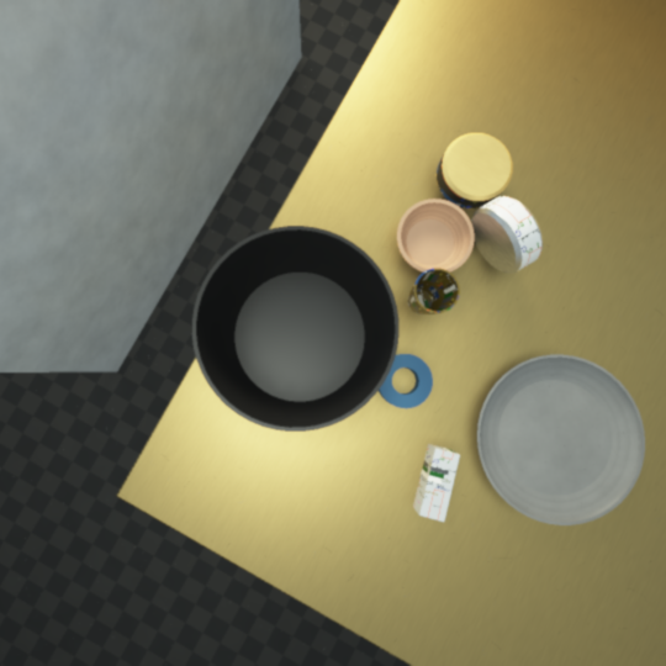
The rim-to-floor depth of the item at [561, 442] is 13 millimetres.
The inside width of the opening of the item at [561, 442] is 192 millimetres.
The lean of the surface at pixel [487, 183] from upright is 90°.
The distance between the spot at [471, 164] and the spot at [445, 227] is 77 millimetres.
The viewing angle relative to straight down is 5°.
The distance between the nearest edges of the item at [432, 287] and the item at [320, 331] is 33 millimetres.
